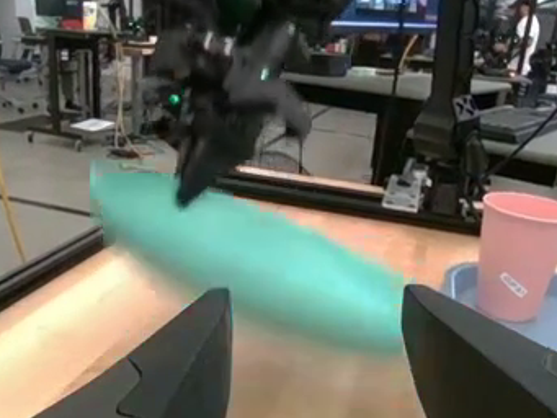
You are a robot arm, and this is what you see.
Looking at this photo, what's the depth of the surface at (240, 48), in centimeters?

about 46.0cm

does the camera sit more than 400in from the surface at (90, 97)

no

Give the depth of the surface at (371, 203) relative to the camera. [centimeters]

about 76.9cm

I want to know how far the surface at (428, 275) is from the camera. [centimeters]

about 58.2cm

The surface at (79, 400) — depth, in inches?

about 2.5in

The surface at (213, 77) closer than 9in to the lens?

no

